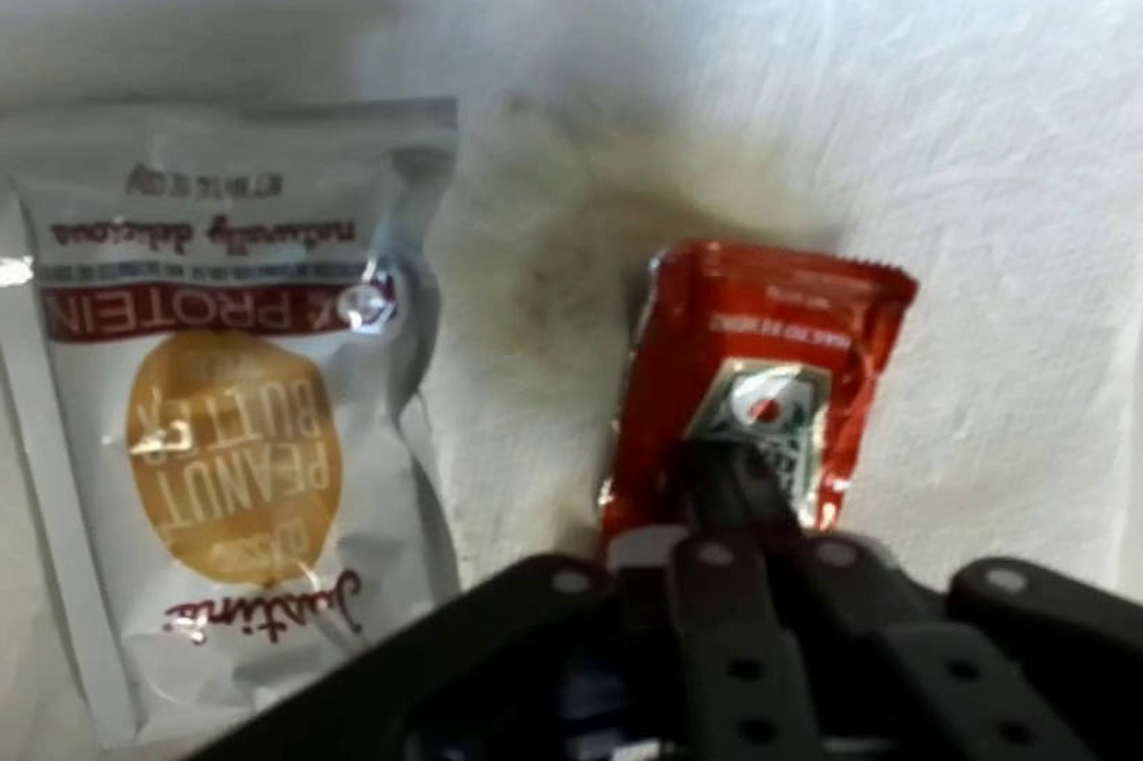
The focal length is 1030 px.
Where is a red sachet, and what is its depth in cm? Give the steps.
Location: (770, 322)
Edges: (629, 377), (862, 430)
Size in the image = √((862 - 629)² + (430 - 377)²) = 239 px
Actual size ≈ 3.7 cm
Depth = focal length × actual size / size in the image = 1030 × 3.7 / 239 = 15.9 cm
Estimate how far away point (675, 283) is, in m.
0.152
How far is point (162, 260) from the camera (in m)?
0.145
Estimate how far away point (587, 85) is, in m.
0.148
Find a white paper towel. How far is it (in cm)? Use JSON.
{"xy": [870, 82], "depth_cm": 14.7}
